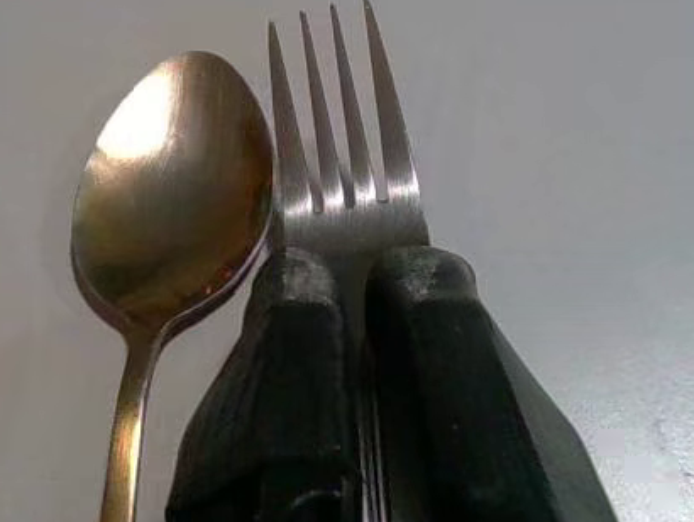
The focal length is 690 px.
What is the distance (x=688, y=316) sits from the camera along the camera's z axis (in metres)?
0.110

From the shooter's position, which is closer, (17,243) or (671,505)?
(671,505)

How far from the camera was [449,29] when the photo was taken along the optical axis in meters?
0.149

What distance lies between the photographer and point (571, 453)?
6.6 centimetres

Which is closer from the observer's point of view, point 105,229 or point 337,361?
point 337,361

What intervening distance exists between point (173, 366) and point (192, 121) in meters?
0.048

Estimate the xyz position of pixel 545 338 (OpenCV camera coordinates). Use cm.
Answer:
(3.1, 1.2, 11.1)

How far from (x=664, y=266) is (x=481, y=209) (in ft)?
0.100

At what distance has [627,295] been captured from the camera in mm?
113

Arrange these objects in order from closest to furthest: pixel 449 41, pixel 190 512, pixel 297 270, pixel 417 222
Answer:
1. pixel 190 512
2. pixel 297 270
3. pixel 417 222
4. pixel 449 41

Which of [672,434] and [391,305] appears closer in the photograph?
[391,305]

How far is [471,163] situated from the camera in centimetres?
12.8

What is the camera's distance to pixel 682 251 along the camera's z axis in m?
0.115

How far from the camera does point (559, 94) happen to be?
13.6 cm

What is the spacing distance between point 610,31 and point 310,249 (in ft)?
0.275

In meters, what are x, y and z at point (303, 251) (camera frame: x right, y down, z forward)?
(-0.007, -0.001, 0.110)

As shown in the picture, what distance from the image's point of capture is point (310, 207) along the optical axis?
0.116 metres

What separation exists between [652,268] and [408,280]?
0.052 meters

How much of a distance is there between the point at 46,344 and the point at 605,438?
3.64 inches

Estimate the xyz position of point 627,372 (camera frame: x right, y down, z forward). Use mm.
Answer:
(42, 16, 107)

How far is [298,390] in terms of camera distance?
6.9cm

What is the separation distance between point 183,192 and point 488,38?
0.239 feet

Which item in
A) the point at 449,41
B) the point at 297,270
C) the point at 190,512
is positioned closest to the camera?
the point at 190,512
